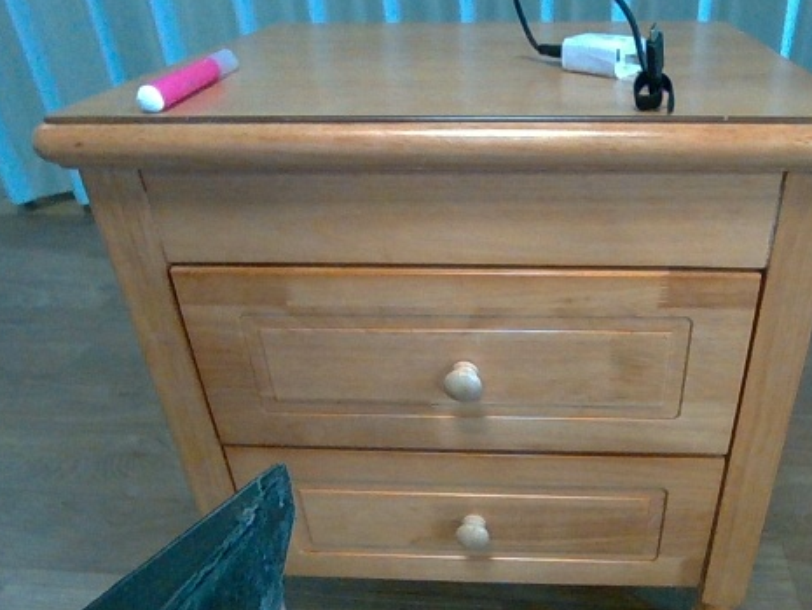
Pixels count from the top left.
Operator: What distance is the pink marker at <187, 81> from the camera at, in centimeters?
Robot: roughly 43.2 cm
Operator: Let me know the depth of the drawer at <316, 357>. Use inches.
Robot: roughly 18.5 in
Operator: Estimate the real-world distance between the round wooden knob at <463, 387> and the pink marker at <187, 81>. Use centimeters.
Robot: roughly 25.9 cm
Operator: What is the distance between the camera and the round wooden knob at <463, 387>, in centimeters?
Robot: roughly 45.3 cm
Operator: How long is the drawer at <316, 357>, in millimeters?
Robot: roughly 371 mm
